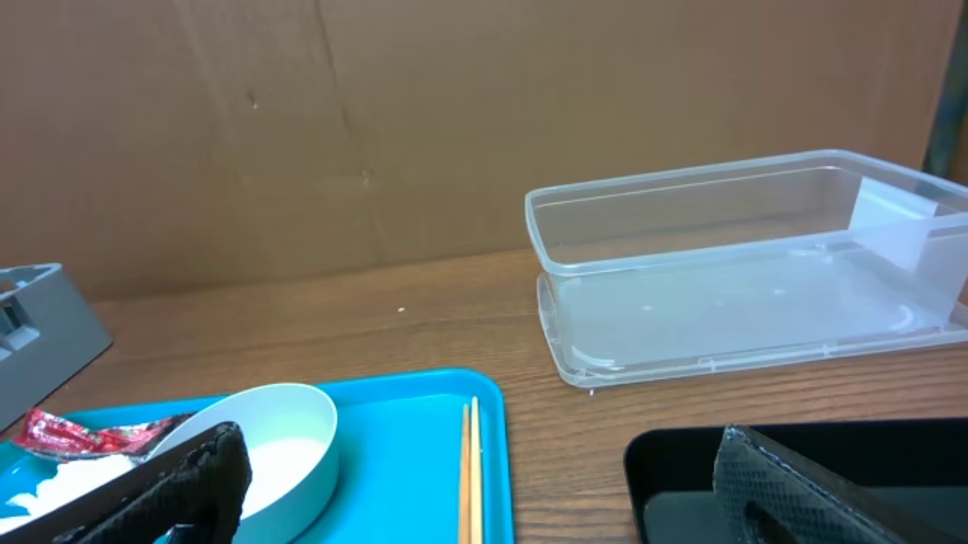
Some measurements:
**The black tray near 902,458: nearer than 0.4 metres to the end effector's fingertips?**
yes

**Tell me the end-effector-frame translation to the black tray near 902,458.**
right 0.222 metres, then down 0.126 metres, then forward 0.122 metres

